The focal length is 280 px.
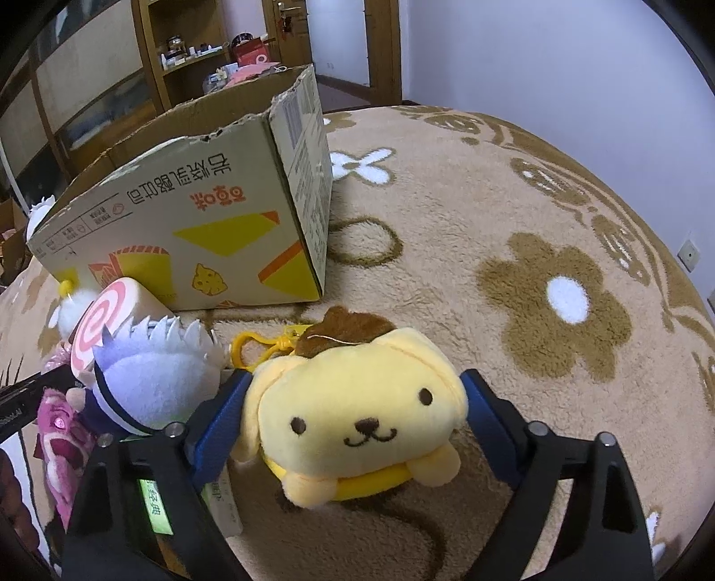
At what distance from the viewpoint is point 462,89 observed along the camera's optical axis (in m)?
1.200

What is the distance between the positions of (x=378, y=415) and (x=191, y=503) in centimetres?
5.8

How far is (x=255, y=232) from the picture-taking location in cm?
11.8

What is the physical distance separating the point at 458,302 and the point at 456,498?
0.353ft

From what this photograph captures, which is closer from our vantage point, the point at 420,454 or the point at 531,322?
the point at 420,454

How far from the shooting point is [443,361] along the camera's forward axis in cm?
9.5

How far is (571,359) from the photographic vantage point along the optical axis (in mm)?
123

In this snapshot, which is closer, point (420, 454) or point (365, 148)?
point (420, 454)

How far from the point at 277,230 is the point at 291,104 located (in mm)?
59

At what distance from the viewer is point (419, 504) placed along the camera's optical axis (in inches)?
3.87

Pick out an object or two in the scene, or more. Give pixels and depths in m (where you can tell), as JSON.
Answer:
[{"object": "doll", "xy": [152, 385], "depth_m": 0.085}, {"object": "yellow dog plush", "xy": [358, 411], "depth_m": 0.077}, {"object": "swirl cushion", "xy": [107, 322]}]

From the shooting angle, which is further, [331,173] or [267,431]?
[331,173]

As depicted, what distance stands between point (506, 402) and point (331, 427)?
0.060m

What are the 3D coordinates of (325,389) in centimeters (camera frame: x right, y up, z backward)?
(-1.0, -2.8, -8.1)

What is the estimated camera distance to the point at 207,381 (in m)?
0.109

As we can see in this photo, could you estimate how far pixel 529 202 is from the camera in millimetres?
205

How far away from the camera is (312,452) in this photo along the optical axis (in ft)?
0.239

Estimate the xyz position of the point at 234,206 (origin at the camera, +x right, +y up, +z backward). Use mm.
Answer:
(-52, 38, -105)
